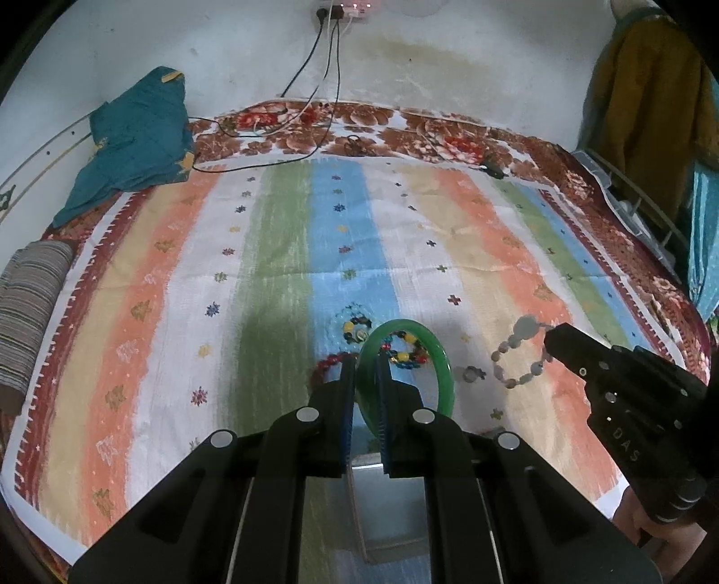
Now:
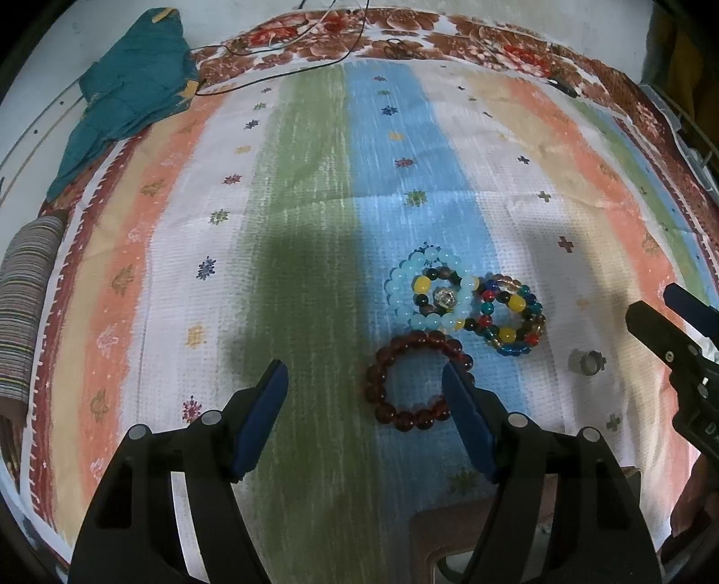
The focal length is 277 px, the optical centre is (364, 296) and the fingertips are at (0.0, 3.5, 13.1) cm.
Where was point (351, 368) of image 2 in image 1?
[304, 372]
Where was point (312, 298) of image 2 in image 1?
[282, 333]
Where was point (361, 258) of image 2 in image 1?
[312, 312]
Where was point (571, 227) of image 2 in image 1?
[461, 288]
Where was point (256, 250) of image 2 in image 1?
[246, 302]
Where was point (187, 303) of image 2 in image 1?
[197, 330]
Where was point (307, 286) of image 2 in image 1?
[278, 327]
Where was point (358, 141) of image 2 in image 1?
[315, 232]
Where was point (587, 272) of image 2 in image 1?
[471, 317]
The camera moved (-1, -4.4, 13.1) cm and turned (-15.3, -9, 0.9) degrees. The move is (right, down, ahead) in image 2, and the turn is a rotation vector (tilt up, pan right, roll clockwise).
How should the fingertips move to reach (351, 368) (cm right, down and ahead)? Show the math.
Match in image 1: (304, 372)
Lens distortion: small
With the camera's turn undone = (304, 372) rotated by (15.3, 9, -0.9) degrees = (351, 296)
Shift in y = 296 − 368 = -72 px
Pixels from centre = 296 − 296 = 0 px
Depth = (focal length × move down − pixels from centre × move ahead) ÷ shift = (277 × (-4.4) − 0 × 13.1) ÷ (-72) = (-1218.8 − 0) ÷ (-72) = -1218.8 ÷ (-72) = 16.9 cm
Right of the camera = (x − centre x) × depth ÷ focal length = (351 − 364) × 16.9 ÷ 277 = -0.8 cm
Down from the camera = (y − centre y) × depth ÷ focal length = (368 − 296) × 16.9 ÷ 277 = 4.4 cm
Offset = (right, down, depth) − fingertips = (-0.8, 4.4, 16.9) − (0.0, 3.5, 13.1) = (-0.8, 0.9, 3.8) cm
Between the fingers? no
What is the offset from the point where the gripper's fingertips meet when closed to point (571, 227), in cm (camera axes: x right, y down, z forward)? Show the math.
Match in image 1: (461, 288)
Lens distortion: too large to triangulate
Depth by eye ≈ 22.1 cm
Right of the camera ≈ 21.4 cm
Down from the camera ≈ -7.1 cm
Offset = (right, down, depth) − fingertips = (21.4, -7.1, 22.1) − (0.0, 3.5, 13.1) = (21.4, -10.6, 9.0) cm
Between the fingers? no
